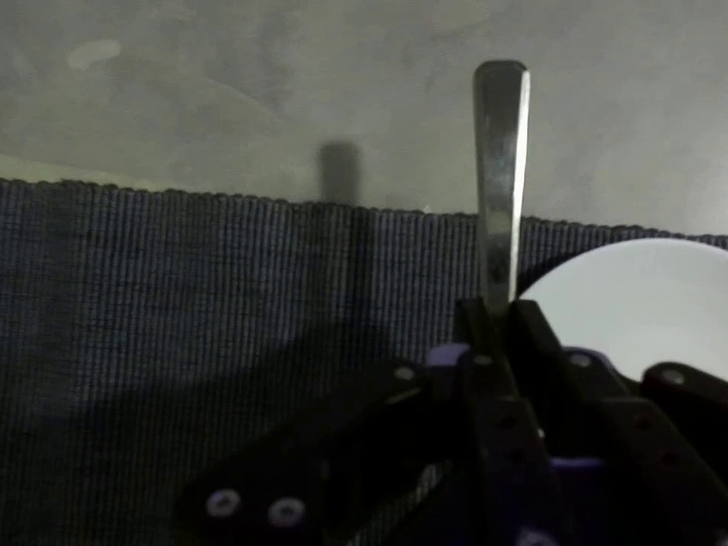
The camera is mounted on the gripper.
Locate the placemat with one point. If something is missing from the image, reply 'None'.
(145, 273)
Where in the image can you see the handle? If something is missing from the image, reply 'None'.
(502, 114)
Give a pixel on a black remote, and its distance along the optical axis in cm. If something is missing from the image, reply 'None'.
None
